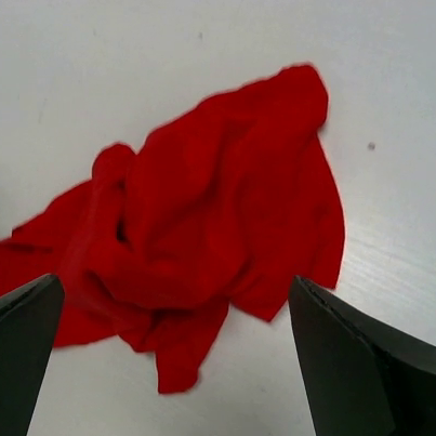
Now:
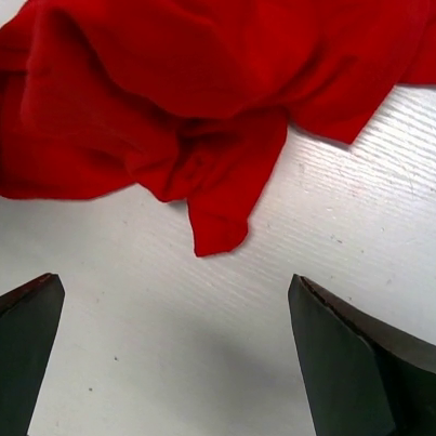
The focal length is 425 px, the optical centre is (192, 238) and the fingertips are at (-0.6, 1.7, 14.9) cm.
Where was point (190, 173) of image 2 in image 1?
[158, 335]
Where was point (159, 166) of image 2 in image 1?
[137, 330]
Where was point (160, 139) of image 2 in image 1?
[139, 317]
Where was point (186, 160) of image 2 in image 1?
[156, 327]
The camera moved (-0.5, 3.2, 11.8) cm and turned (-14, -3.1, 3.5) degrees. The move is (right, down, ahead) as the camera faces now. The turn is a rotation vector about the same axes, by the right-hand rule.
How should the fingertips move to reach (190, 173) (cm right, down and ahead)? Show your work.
Same point in image 1: (158, 335)
Lens distortion: small
Corrected for the turn = (158, 335) rotated by (14, 3.1, -3.5) degrees = (184, 231)
Parallax in y = 231 − 173 = 58 px
Pixels from centre = 231 − 238 = -7 px
Depth = (focal length × move down − pixels from centre × move ahead) ÷ parallax = (425 × 3.2 − (-7) × 11.8) ÷ 58 = (1360 − (-82.6)) ÷ 58 = 1442.6 ÷ 58 = 24.9 cm
Right of the camera = (x − centre x) × depth ÷ focal length = (190 − 192) × 24.9 ÷ 425 = -0.1 cm
Down from the camera = (y − centre y) × depth ÷ focal length = (173 − 238) × 24.9 ÷ 425 = -3.8 cm
Offset = (right, down, depth) − fingertips = (-0.1, -3.8, 24.9) − (-0.6, 1.7, 14.9) = (0.5, -5.5, 10.0) cm
Would the fingertips close on that exact spot? no
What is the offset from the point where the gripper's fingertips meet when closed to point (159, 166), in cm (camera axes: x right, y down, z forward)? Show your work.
Same point in image 1: (137, 330)
Lens distortion: small
Corrected for the turn = (137, 330) rotated by (14, 3.1, -3.5) degrees = (164, 227)
Parallax in y = 227 − 166 = 61 px
Pixels from centre = 227 − 238 = -11 px
Depth = (focal length × move down − pixels from centre × move ahead) ÷ parallax = (425 × 3.2 − (-11) × 11.8) ÷ 61 = (1360 − (-129.8)) ÷ 61 = 1489.8 ÷ 61 = 24.4 cm
Right of the camera = (x − centre x) × depth ÷ focal length = (159 − 192) × 24.4 ÷ 425 = -1.9 cm
Down from the camera = (y − centre y) × depth ÷ focal length = (166 − 238) × 24.4 ÷ 425 = -4.1 cm
Offset = (right, down, depth) − fingertips = (-1.9, -4.1, 24.4) − (-0.6, 1.7, 14.9) = (-1.3, -5.8, 9.5) cm
Would the fingertips close on that exact spot? no
